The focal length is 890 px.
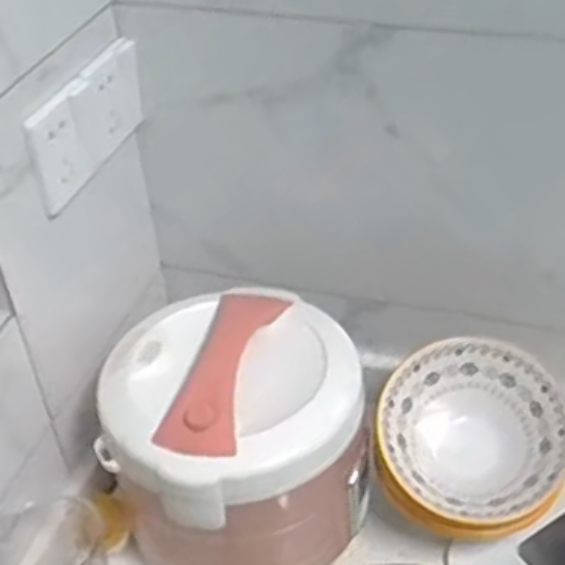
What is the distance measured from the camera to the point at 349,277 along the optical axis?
0.945 m

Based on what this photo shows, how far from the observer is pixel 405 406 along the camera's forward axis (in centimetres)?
83.6

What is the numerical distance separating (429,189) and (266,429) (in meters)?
0.282

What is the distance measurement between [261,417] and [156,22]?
1.228ft

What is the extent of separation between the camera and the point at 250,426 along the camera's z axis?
71.3cm

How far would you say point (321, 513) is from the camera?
2.619ft

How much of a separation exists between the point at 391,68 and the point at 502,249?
0.685 feet

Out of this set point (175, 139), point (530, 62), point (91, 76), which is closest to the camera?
point (530, 62)

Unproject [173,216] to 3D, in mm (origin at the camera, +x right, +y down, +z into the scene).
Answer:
(-115, -70, 954)

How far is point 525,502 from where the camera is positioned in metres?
0.748

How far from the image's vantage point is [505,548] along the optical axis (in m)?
0.843

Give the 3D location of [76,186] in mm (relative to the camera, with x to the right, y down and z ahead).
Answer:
(-181, -85, 793)

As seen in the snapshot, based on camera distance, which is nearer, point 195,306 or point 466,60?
point 466,60

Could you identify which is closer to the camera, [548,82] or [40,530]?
[548,82]

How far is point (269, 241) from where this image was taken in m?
0.946

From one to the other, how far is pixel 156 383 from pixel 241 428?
9.1 centimetres

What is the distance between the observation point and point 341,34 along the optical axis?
76.7 cm

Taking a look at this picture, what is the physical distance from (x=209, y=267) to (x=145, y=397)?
0.272 m

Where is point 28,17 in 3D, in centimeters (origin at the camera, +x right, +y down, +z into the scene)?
(-19.4, -20.2, 69.4)

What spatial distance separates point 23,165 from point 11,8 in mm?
123

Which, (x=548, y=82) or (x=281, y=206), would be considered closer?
(x=548, y=82)

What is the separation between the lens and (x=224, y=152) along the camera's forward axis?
89.6cm

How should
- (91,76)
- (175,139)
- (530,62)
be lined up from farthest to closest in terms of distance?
(175,139)
(91,76)
(530,62)
